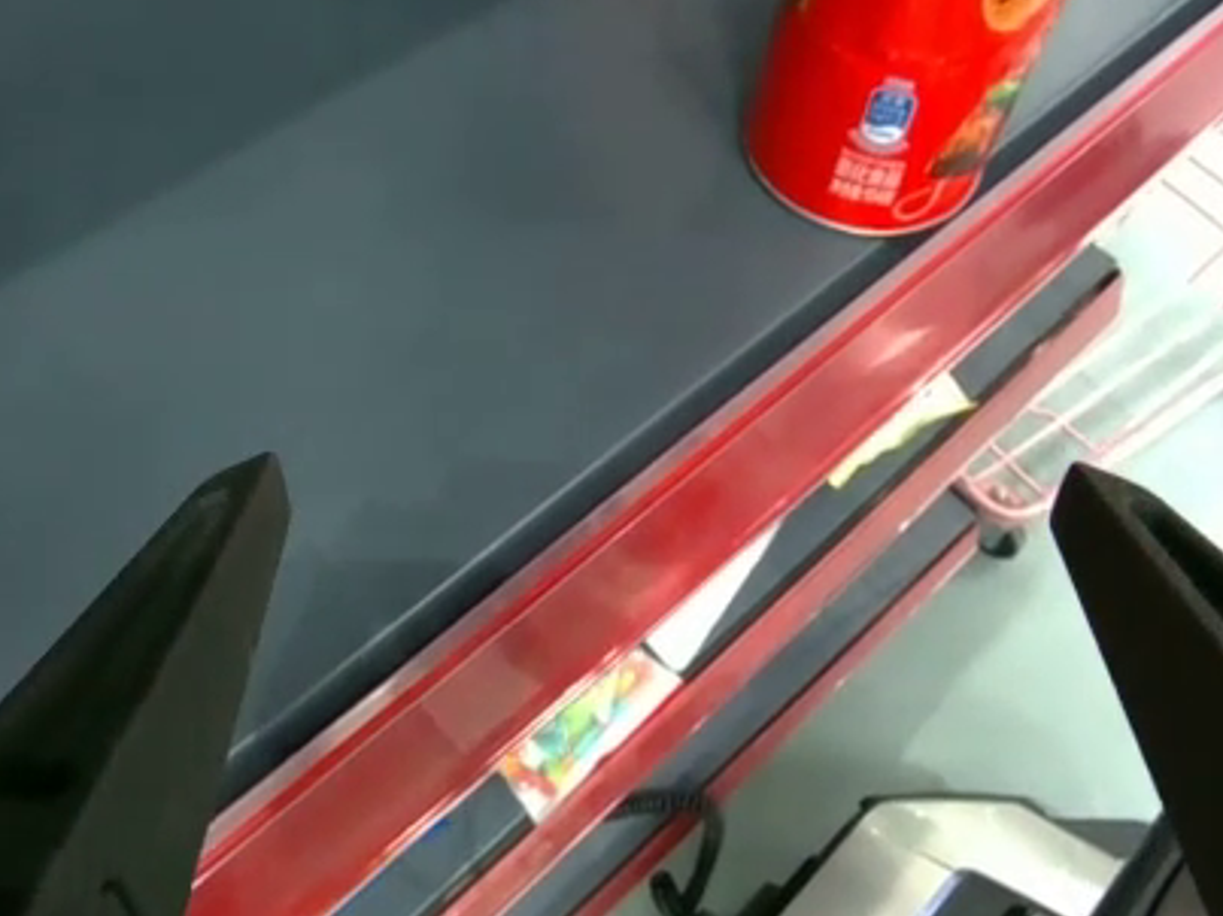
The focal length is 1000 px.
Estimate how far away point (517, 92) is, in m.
0.285
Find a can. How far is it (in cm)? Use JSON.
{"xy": [902, 53], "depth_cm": 22.5}
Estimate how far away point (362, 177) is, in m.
0.269
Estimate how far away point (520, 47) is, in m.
0.293
